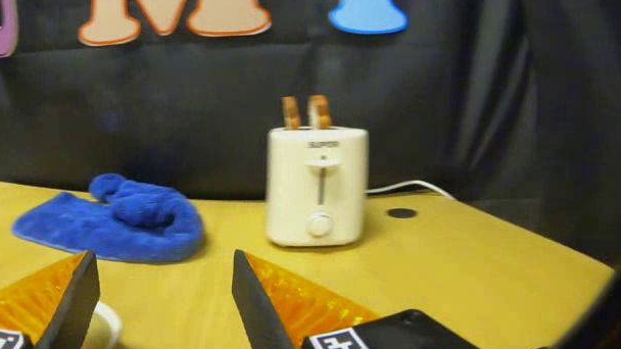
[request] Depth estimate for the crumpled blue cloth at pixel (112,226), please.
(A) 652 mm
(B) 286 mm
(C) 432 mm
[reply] (C)
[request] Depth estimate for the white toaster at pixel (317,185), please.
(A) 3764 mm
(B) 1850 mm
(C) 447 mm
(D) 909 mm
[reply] (C)
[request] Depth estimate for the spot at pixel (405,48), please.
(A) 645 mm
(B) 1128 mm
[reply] (A)
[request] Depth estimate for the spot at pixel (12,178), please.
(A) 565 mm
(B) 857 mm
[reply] (A)
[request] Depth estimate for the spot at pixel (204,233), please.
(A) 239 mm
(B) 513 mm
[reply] (B)
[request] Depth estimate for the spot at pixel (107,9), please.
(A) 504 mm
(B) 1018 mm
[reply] (A)
